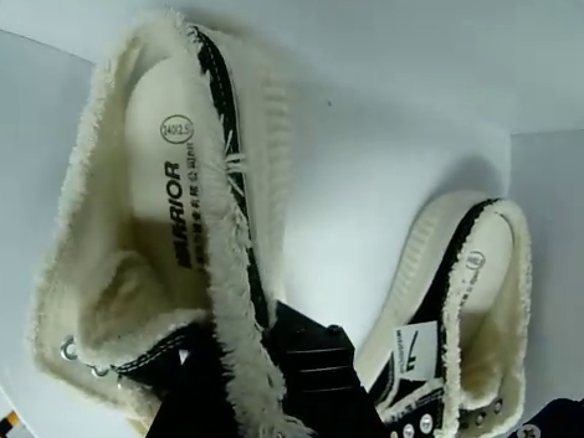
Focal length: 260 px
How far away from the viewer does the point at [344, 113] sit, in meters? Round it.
approx. 0.15 meters
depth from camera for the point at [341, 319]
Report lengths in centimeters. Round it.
approx. 17 centimeters
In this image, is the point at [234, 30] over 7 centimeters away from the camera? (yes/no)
yes
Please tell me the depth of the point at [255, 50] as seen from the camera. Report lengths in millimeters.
approx. 145 millimeters
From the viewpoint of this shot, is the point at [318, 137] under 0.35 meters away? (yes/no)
yes
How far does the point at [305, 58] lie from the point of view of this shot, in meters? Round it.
approx. 0.15 meters
